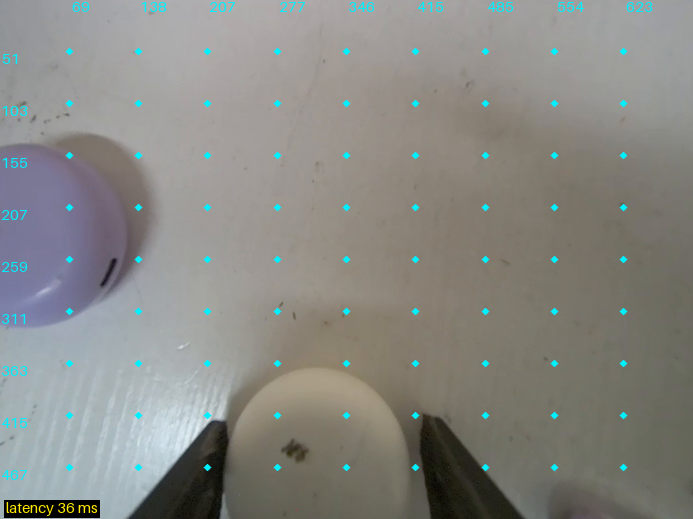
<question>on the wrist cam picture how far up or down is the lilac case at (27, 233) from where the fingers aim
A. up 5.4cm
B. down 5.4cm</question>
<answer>A. up 5.4cm</answer>
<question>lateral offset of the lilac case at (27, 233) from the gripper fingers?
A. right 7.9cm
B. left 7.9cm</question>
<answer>B. left 7.9cm</answer>
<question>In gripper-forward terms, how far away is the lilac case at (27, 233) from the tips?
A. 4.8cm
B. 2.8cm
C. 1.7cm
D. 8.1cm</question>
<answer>C. 1.7cm</answer>
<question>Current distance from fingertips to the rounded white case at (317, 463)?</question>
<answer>1.6cm</answer>
